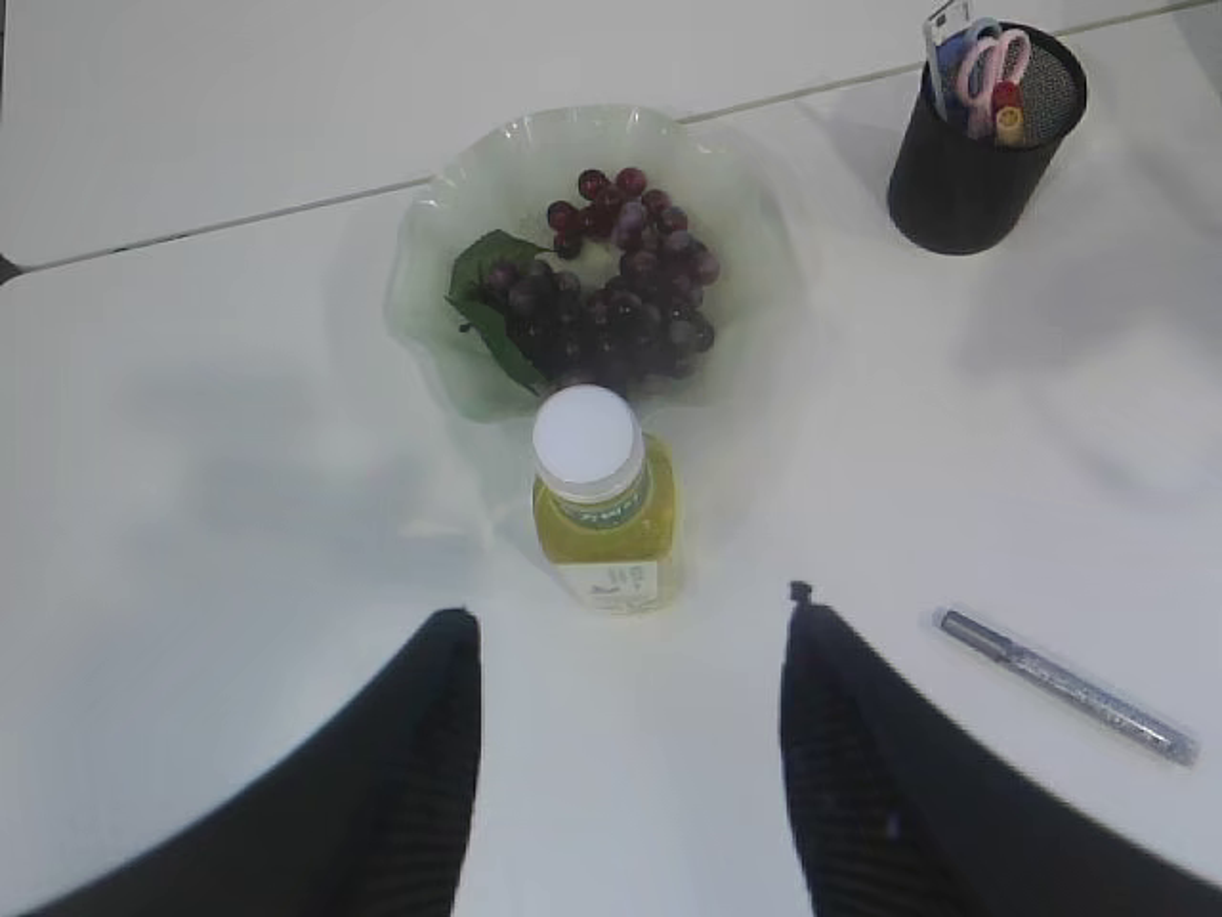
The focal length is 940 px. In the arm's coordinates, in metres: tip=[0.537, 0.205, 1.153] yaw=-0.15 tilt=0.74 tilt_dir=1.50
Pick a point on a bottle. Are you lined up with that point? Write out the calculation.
Bottle: pixel (604, 486)
Going straight down, the gripper lands at: (673, 768)
Gap right in the image ≈ -0.021 m
Gap up in the image ≈ 0.089 m
Image right, in the arm's axes = (cos(yaw), sin(yaw)) = (cos(-0.15), sin(-0.15)) = (0.989, -0.149)
Image up, in the arm's axes = (-sin(yaw), cos(yaw)) = (0.149, 0.989)
Move = gap right × image right + gap up × image up = -0.021 × (0.989, -0.149) + 0.089 × (0.149, 0.989) = (-0.008, 0.091) m
Target = tip + move = (0.537, 0.205) + (-0.008, 0.091) = (0.529, 0.296) m
Distance to move = √((-0.008)² + 0.091²) = 0.091 m
Lined up (within 0.02 m)? 0.091 ≥ 0.02, so no
